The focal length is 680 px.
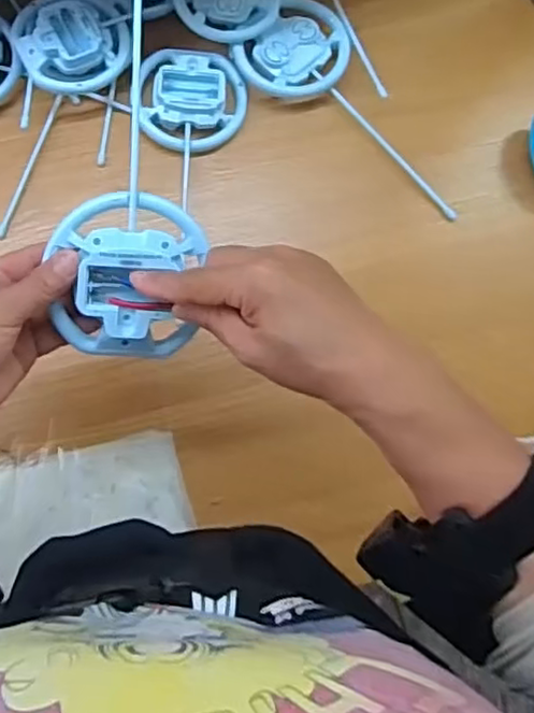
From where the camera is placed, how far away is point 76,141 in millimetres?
586

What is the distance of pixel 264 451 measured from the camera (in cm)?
56.0

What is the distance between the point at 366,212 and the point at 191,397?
0.733ft

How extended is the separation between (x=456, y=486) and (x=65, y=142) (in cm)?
43.1

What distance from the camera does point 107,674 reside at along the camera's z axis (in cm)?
21.8

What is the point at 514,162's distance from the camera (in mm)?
626

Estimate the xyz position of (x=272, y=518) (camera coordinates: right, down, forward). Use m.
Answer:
(-0.002, 0.110, 0.548)

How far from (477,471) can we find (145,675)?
0.190 meters

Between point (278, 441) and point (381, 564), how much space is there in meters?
0.164

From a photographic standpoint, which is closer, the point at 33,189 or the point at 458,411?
the point at 458,411

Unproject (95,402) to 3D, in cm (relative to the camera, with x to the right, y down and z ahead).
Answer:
(-14.1, 3.4, 55.6)

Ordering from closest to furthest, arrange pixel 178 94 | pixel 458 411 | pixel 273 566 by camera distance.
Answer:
pixel 458 411, pixel 273 566, pixel 178 94

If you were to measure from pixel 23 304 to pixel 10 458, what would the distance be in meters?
0.202

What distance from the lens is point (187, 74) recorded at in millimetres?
572

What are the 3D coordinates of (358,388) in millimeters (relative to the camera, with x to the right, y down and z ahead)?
(41, 11, 357)

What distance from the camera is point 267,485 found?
55.4 centimetres

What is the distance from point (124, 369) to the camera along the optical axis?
57.1cm

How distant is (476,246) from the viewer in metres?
0.610

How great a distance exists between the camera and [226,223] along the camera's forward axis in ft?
1.973

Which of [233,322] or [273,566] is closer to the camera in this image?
[233,322]

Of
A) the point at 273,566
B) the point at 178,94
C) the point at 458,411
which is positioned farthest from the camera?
the point at 178,94

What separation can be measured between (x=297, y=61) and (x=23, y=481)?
0.426 metres
